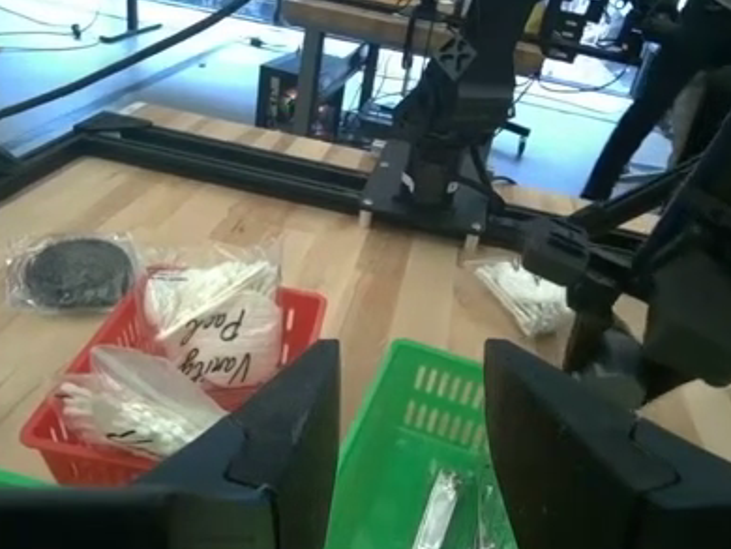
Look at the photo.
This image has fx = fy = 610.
Question: What's the straight-line gap from fingertip to the flat black round disc seen at <77, 268>?
(1) 40.7 cm (2) 10.7 cm (3) 20.9 cm
Answer: (1) 40.7 cm

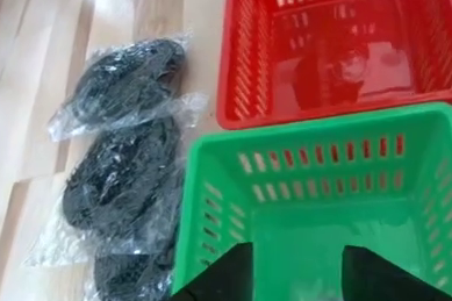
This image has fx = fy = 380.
Question: What's the straight-line gap from fingertip to the green basket seen at <348, 190>?
(1) 14.1 cm (2) 9.1 cm
Answer: (2) 9.1 cm

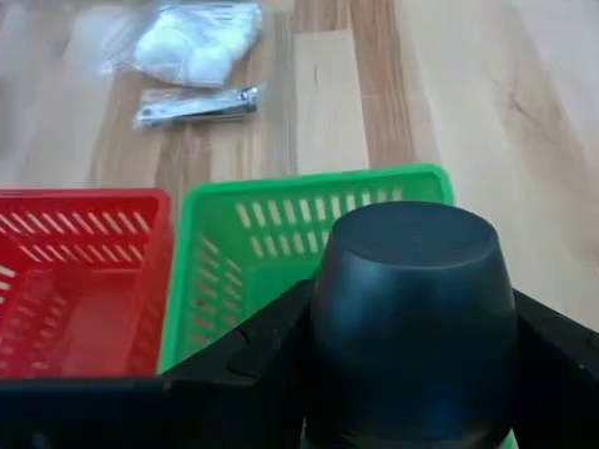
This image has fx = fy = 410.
Question: What's the straight-line gap from fingertip to the red basket seen at <64, 275>?
(1) 20.0 cm (2) 9.4 cm (3) 29.3 cm (4) 13.7 cm
Answer: (1) 20.0 cm

